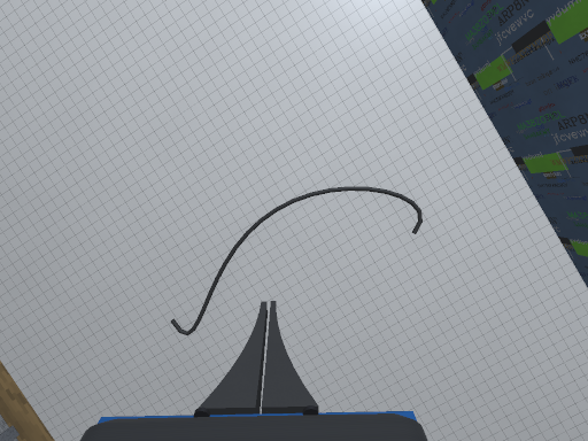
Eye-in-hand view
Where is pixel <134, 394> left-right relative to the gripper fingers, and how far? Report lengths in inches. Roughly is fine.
About 7 inches left, I think.

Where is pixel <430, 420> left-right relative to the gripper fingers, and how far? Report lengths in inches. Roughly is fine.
About 7 inches right, I think.

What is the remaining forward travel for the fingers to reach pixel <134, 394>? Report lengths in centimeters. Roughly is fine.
Looks like 14 centimeters.

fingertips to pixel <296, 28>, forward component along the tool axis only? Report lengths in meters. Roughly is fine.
Pixel <296, 28> is 0.24 meters ahead.

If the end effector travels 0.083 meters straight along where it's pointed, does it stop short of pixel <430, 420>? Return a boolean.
true

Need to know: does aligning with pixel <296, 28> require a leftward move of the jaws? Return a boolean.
false

